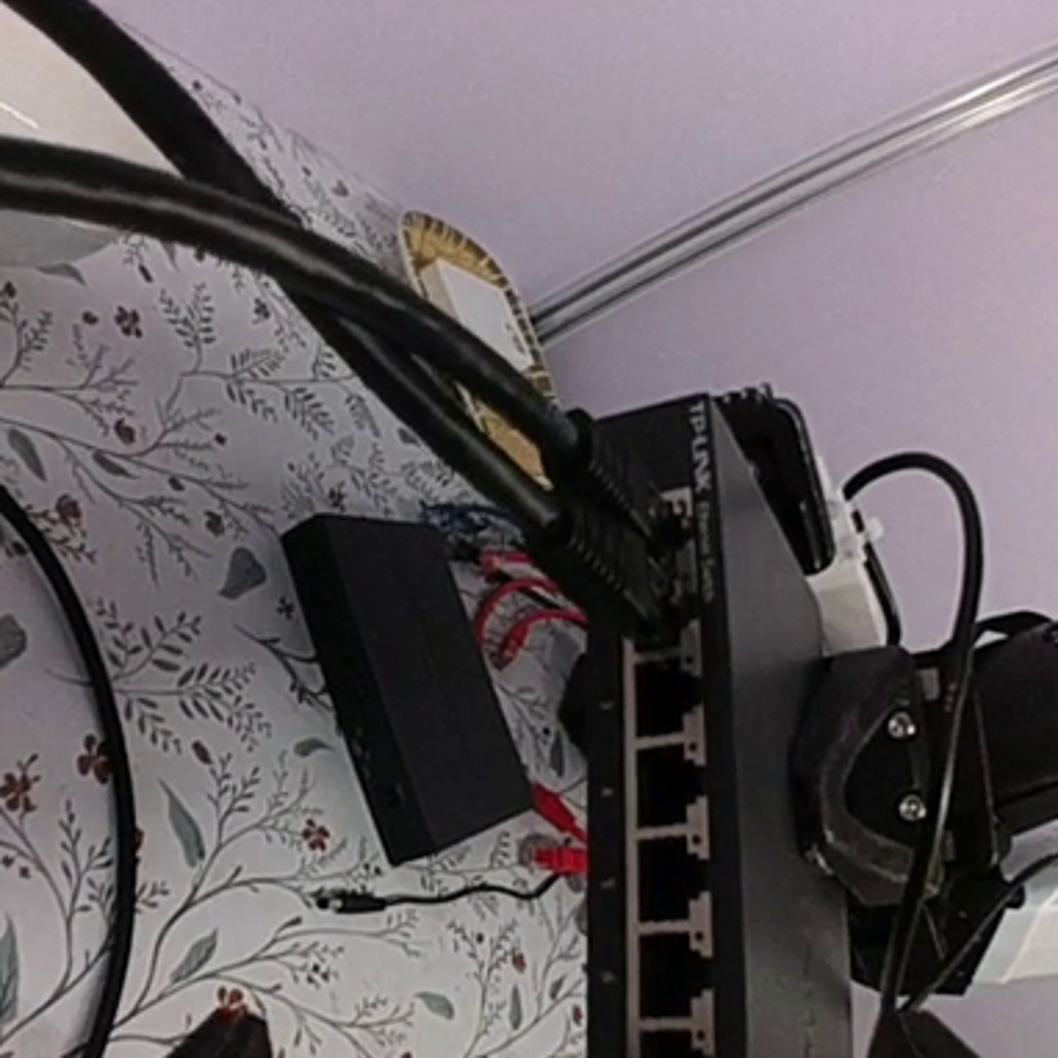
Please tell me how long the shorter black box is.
15.5 centimetres
